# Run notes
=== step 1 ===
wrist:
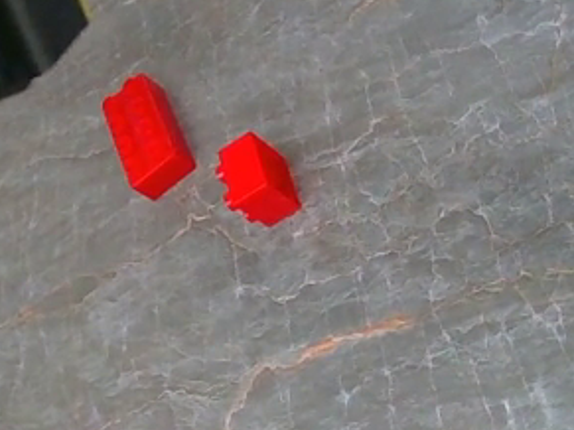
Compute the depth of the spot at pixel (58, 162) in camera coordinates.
47.3 cm.
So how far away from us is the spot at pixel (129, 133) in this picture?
41.8 cm.
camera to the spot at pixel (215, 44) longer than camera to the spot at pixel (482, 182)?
Yes.
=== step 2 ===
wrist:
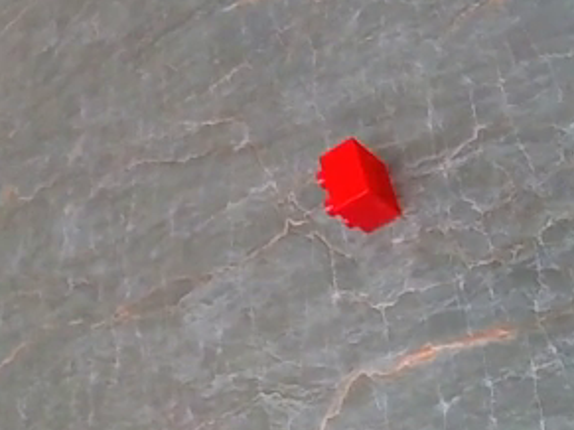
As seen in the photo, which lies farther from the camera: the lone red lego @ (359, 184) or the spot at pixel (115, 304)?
The spot at pixel (115, 304).
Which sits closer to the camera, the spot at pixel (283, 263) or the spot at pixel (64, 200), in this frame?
The spot at pixel (283, 263).
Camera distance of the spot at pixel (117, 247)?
48.0 cm.
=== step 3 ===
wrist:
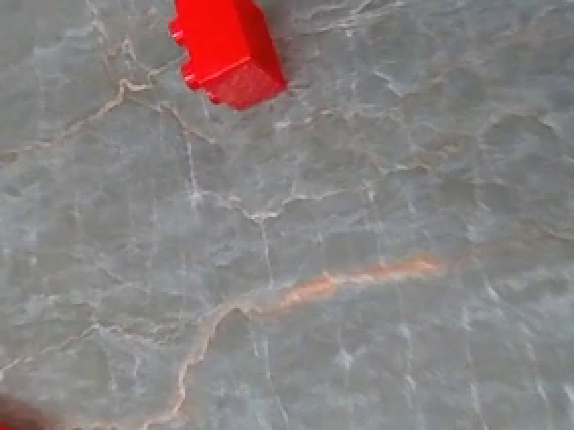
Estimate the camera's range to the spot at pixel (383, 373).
24.2 cm.
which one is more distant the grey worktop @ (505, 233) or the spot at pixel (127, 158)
The spot at pixel (127, 158).
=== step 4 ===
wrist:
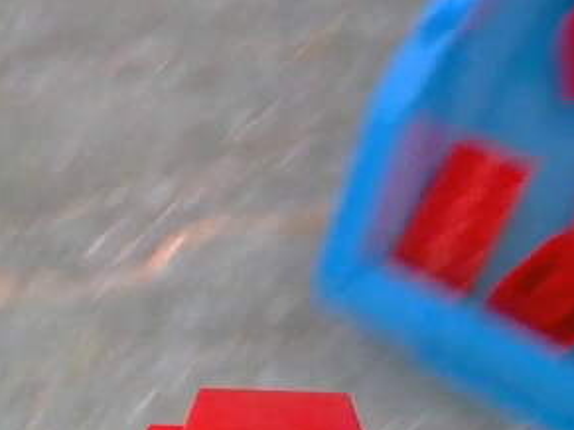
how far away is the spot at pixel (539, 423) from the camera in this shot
26.4 cm.
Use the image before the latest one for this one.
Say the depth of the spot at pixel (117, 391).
27.5 cm.
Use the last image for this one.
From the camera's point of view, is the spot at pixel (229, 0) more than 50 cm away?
No.
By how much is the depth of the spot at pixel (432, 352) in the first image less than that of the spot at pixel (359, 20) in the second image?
11.8 cm.
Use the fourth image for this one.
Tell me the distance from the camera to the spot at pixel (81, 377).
30.2 cm.
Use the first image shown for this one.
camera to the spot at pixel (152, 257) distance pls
40.6 cm.
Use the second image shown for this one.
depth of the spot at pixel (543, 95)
34.8 cm.
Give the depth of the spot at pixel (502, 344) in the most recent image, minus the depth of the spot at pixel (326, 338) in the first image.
-9.5 cm.
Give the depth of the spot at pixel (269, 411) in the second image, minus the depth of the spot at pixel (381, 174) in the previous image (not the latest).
11.7 cm.
